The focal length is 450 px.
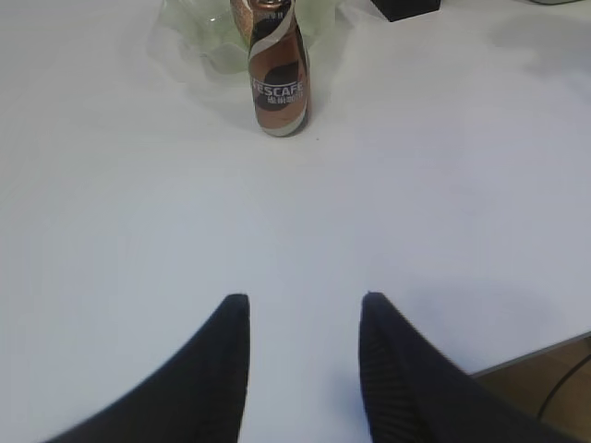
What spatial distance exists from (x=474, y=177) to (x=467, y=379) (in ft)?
1.217

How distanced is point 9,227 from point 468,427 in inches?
17.66

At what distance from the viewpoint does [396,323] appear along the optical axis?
0.326 feet

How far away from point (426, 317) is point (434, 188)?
0.413ft

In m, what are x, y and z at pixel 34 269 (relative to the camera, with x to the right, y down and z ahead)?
(-0.220, 0.052, 0.385)

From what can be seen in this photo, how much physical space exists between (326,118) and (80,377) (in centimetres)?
32.2

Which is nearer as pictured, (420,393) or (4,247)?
(420,393)

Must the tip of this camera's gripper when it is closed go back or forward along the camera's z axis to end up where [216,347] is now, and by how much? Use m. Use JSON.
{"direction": "back", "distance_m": 0.032}

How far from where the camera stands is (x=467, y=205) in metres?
0.402

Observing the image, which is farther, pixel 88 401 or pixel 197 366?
pixel 88 401

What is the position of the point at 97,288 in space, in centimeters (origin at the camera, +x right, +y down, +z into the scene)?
(-16.2, 6.6, 37.1)

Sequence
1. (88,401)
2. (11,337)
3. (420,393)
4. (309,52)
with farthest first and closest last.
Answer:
(309,52)
(11,337)
(88,401)
(420,393)

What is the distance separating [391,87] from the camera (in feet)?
1.650

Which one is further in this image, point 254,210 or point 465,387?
point 254,210

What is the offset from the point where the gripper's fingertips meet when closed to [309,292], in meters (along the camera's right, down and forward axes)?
(0.008, 0.036, 0.239)

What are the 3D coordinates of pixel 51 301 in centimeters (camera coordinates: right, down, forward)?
(-19.6, 7.5, 36.7)

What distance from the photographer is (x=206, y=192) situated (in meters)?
0.426

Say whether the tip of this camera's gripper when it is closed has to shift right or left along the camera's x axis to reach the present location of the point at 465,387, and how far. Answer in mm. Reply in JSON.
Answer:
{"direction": "right", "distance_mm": 26}

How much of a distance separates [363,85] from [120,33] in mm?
325

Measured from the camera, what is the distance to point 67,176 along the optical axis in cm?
44.6

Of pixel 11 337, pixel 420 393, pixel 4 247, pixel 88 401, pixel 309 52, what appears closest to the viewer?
pixel 420 393

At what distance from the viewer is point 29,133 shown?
1.592 ft

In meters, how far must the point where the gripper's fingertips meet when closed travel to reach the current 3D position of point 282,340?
0.228

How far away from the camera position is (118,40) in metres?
0.582

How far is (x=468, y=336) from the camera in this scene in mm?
333

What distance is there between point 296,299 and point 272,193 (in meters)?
0.110

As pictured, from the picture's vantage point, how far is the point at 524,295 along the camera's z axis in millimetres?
350
